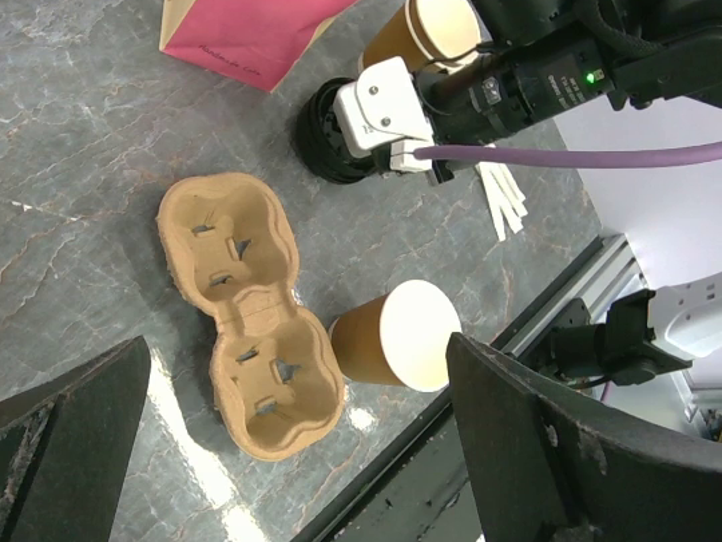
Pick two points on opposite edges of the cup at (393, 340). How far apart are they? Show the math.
Real size: about 7.8 cm
Endpoints: (387, 383), (402, 284)
Apparent size = sqrt((402 - 387)^2 + (383 - 284)^2) = 100 px
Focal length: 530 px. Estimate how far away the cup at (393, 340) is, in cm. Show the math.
Distance = focal length * real size / apparent size = 530 * 7.8 / 100 = 41.3 cm
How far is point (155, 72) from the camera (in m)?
0.435
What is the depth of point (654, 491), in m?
0.062
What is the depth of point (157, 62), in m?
0.438
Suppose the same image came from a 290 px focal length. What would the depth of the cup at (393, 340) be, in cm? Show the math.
Distance = focal length * real size / apparent size = 290 * 7.8 / 100 = 22.6 cm
